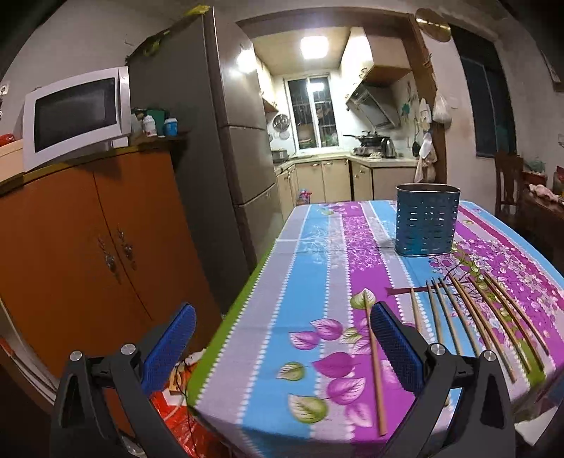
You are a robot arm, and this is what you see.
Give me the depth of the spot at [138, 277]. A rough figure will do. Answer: About 24 inches
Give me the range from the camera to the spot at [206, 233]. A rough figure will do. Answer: About 40 inches
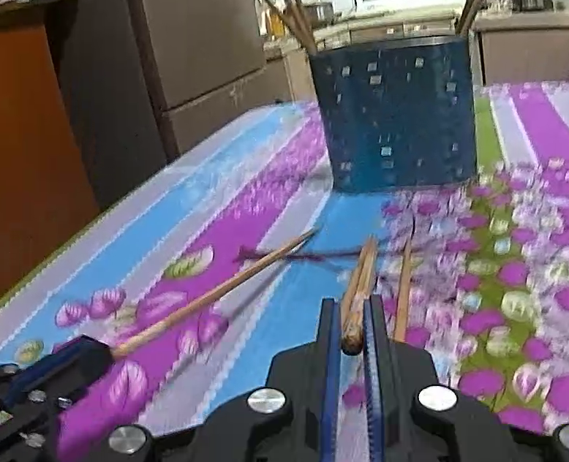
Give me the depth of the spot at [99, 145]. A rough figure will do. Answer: About 45 inches
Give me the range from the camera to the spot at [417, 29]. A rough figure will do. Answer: About 112 inches
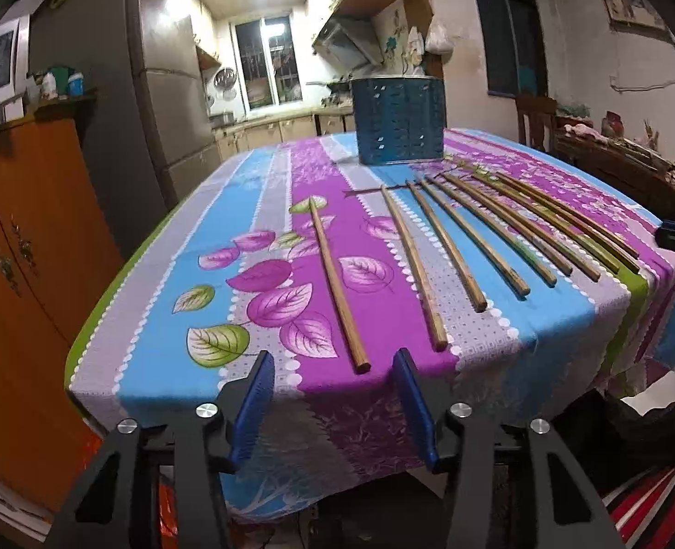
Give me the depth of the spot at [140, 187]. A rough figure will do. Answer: About 29 inches
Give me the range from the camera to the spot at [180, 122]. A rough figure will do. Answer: About 32 inches
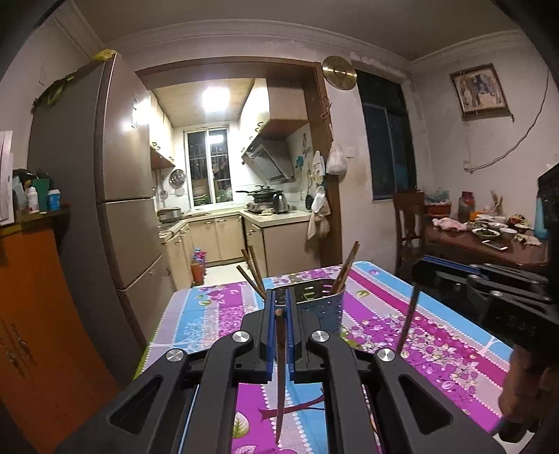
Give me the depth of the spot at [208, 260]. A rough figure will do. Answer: About 124 inches
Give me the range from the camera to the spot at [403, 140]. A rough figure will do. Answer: About 74 inches
